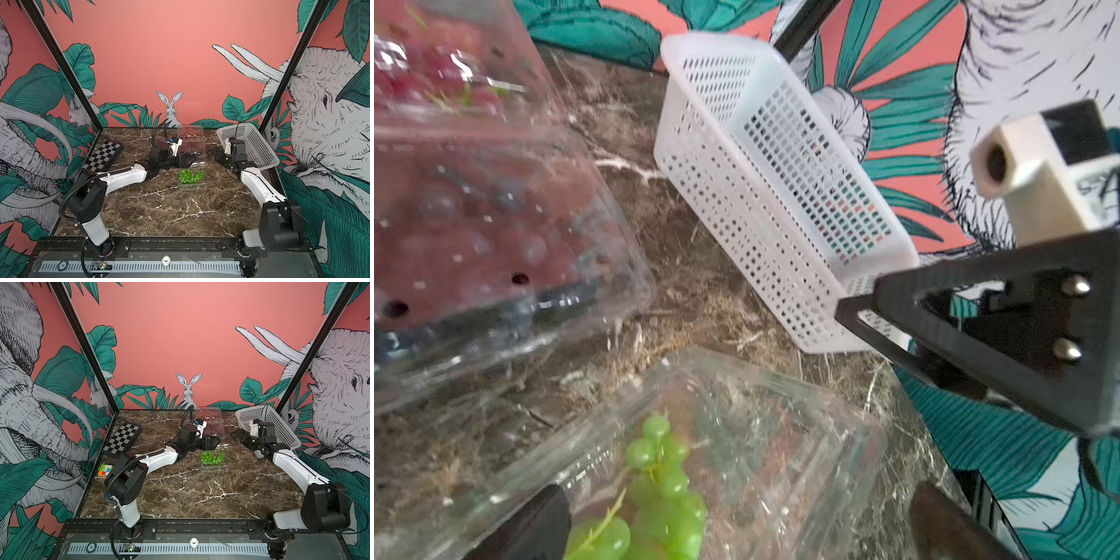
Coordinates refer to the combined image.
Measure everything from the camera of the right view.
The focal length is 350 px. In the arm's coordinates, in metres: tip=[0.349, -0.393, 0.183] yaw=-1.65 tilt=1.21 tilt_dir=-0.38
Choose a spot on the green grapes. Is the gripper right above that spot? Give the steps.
Green grapes: at (645, 529)
Going straight down, the gripper lands at: (587, 534)
Gap right in the image ≈ 0.037 m
Gap up in the image ≈ 0.005 m
Image right, in the arm's axes = (cos(yaw), sin(yaw)) = (cos(-1.65), sin(-1.65)) = (-0.079, -0.997)
Image up, in the arm's axes = (-sin(yaw), cos(yaw)) = (0.997, -0.079)
Move = gap right * image right + gap up * image up = 0.037 * (-0.079, -0.997) + 0.005 * (0.997, -0.079) = (0.002, -0.037) m
Goal = tip + move = (0.349, -0.393) + (0.002, -0.037) = (0.351, -0.430) m
Distance to move = sqrt(0.002^2 + (-0.037)^2) = 0.037 m
Lined up (within 0.02 m)? 0.037 >= 0.02, so no
